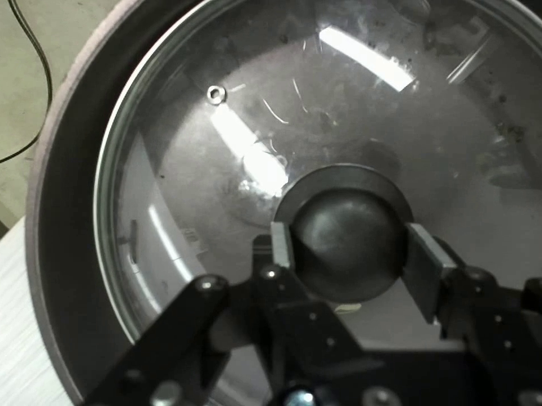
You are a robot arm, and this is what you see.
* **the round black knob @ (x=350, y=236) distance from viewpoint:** 16 centimetres.
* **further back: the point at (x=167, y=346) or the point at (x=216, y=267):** The point at (x=216, y=267).
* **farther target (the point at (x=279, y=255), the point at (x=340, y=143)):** The point at (x=340, y=143).
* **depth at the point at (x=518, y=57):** 20 centimetres.
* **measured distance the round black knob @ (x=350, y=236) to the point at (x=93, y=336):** 16 centimetres.
